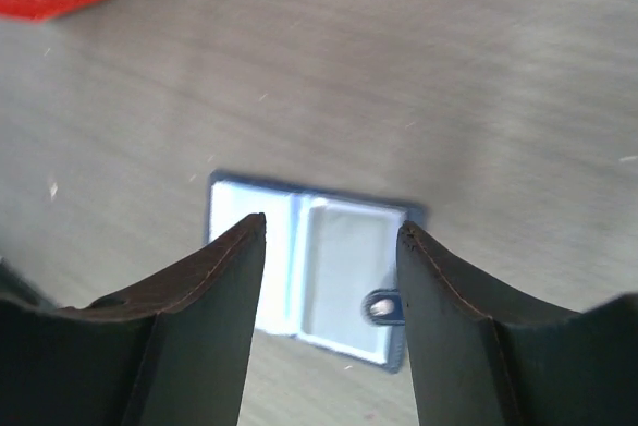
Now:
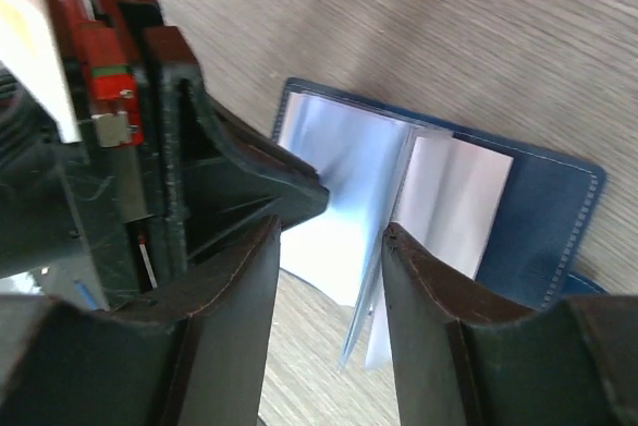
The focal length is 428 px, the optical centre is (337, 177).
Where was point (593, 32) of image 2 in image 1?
[378, 112]
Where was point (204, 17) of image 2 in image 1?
[133, 147]
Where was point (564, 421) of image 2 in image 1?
on the gripper
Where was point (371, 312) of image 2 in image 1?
[295, 334]
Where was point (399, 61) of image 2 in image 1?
[271, 153]
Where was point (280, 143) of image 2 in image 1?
[205, 227]
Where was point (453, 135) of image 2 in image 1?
[315, 195]
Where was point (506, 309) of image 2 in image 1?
on the gripper
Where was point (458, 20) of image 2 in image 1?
[300, 119]
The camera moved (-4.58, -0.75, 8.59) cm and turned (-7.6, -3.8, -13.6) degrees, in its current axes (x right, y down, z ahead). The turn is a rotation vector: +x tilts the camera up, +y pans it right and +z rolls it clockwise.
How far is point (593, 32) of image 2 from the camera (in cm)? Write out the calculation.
Same point in image 1: (378, 112)
Lens distortion: small
Corrected for the turn = (378, 112) rotated by (7.6, 3.8, 13.6) degrees = (430, 67)
Shift in x = 430 - 593 = -163 px
Pixels from centre = 430 - 337 = 93 px
Depth = (focal length * move right - pixels from centre * move ahead) / shift = (428 * (-4.58) - 93 * 8.59) / (-163) = (-1960.24 - 798.87) / (-163) = -2759.11 / (-163) = 16.9 cm
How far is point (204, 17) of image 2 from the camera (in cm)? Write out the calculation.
Same point in image 1: (133, 147)
Lens distortion: small
Corrected for the turn = (133, 147) rotated by (7.6, 3.8, 13.6) degrees = (181, 47)
Shift in y = 47 - 17 = 30 px
Pixels from centre = 47 - 177 = -130 px
Depth = (focal length * move down - pixels from centre * move ahead) / shift = (428 * (-0.75) - (-130) * 8.59) / 30 = (-321 - (-1116.7)) / 30 = 795.7 / 30 = 26.5 cm
